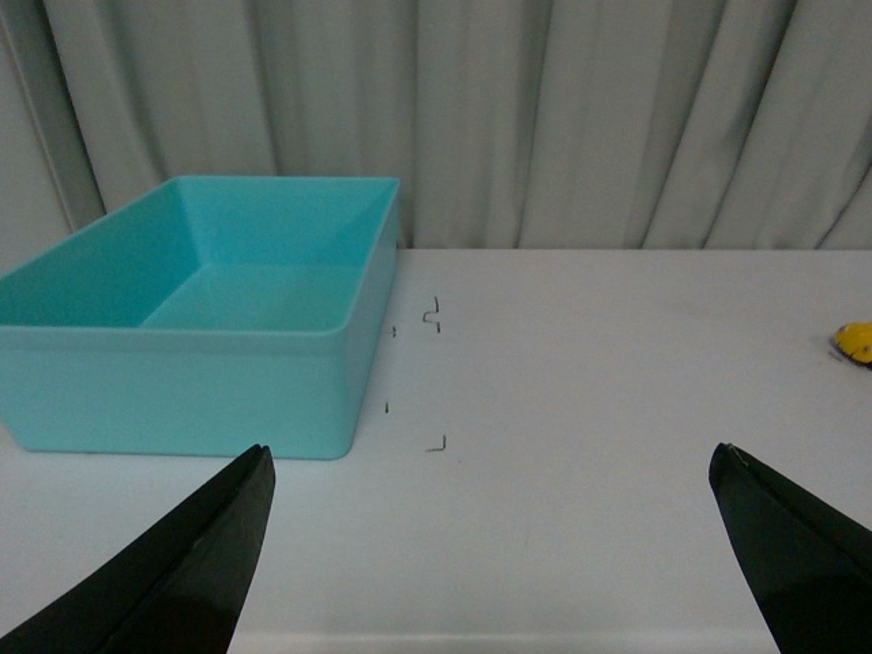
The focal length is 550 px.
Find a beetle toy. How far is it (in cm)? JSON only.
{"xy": [856, 342], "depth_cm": 47.4}
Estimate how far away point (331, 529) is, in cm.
32.9
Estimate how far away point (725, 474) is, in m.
0.097
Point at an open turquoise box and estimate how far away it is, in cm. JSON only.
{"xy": [205, 308], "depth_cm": 54.2}
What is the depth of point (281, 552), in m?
0.314
